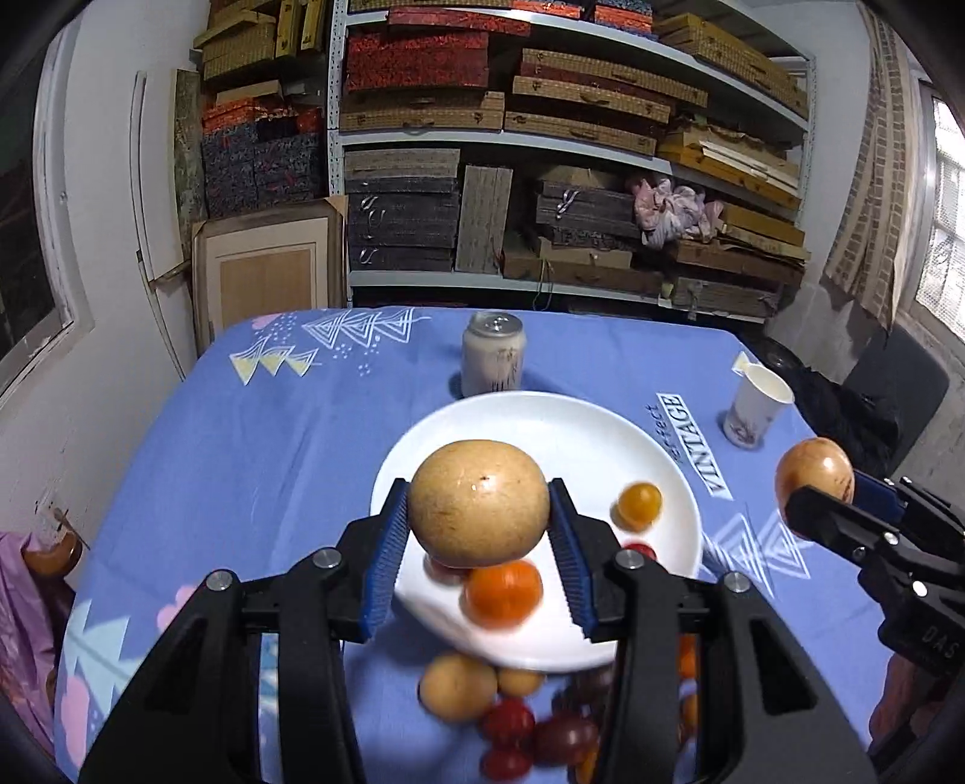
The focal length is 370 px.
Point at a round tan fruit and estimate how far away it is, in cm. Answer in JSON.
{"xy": [477, 496], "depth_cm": 10.0}
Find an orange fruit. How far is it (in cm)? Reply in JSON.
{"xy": [500, 597], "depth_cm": 18.9}
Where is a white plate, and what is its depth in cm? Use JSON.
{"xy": [578, 442], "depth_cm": 34.5}
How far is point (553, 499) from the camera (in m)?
0.108
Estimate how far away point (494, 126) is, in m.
0.941
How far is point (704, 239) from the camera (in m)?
1.060
